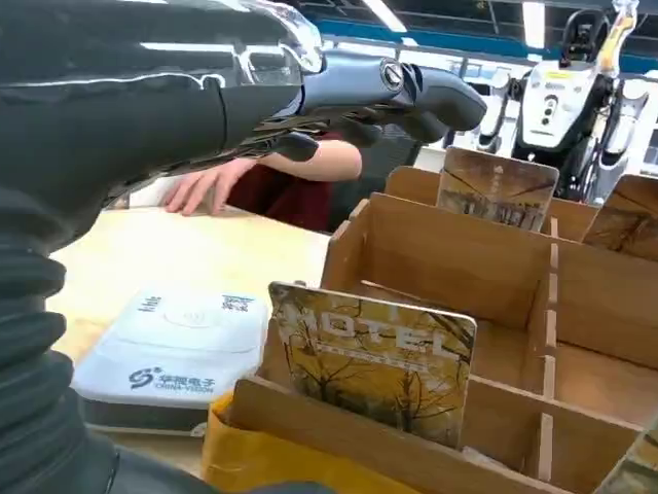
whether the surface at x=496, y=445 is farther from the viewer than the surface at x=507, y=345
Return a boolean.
false

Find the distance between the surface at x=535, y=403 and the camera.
12.8 centimetres

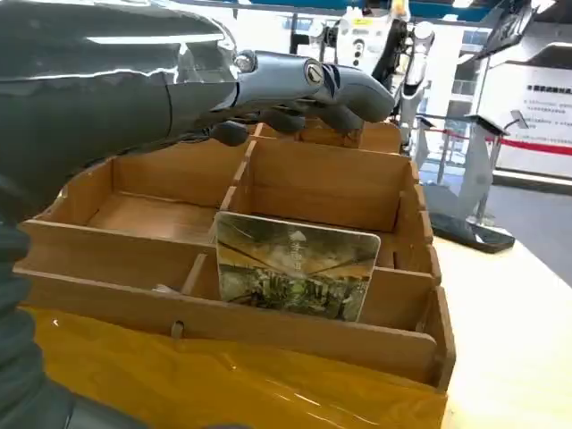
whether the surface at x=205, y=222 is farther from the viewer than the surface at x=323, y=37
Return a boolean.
false

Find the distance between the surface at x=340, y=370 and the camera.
13.2 centimetres

